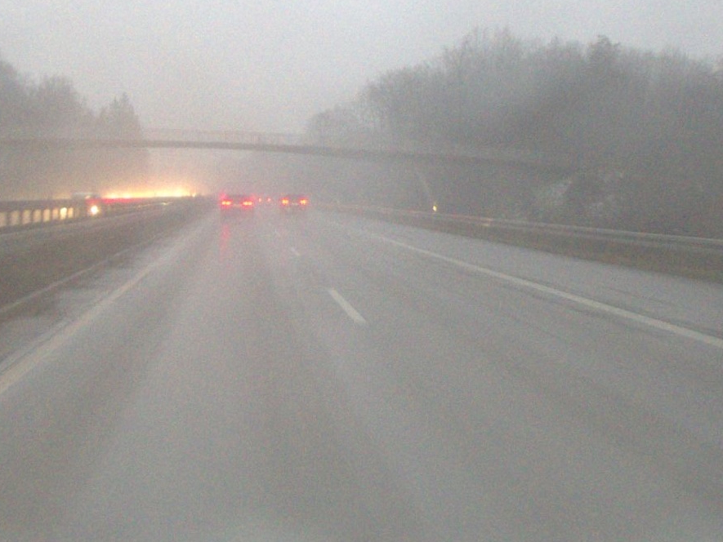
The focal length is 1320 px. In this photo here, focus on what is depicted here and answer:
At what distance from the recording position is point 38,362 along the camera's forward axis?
11.7 meters

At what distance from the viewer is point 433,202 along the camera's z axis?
67462mm

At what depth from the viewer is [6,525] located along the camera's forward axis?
6.18m

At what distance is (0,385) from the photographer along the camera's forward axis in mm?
10531

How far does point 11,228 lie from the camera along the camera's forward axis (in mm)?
23498

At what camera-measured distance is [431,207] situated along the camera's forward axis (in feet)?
221

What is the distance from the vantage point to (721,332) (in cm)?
1540

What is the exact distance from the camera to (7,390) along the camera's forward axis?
1037 centimetres
